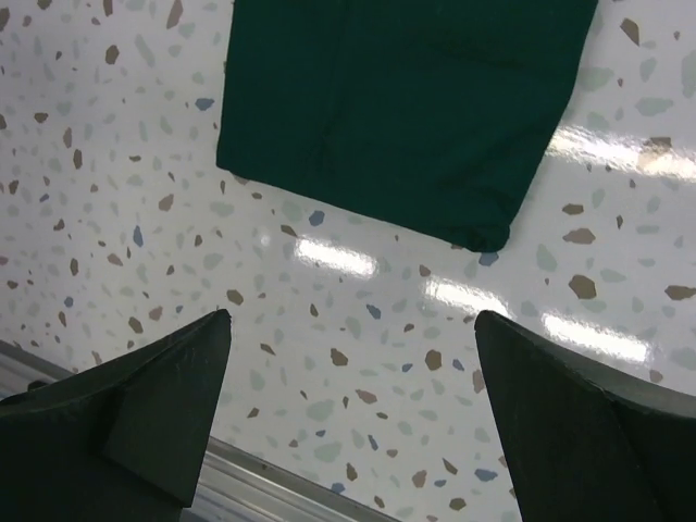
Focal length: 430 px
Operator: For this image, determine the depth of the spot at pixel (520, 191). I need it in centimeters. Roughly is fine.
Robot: 30 cm.
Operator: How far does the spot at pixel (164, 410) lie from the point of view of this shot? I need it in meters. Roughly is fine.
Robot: 0.10 m.
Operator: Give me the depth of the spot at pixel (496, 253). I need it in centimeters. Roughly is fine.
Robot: 33 cm.
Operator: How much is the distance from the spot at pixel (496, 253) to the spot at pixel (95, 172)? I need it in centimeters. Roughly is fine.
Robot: 40 cm.
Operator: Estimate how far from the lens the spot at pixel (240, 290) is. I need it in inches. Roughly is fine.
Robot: 16 in.
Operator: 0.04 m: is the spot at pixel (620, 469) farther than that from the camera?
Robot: Yes.
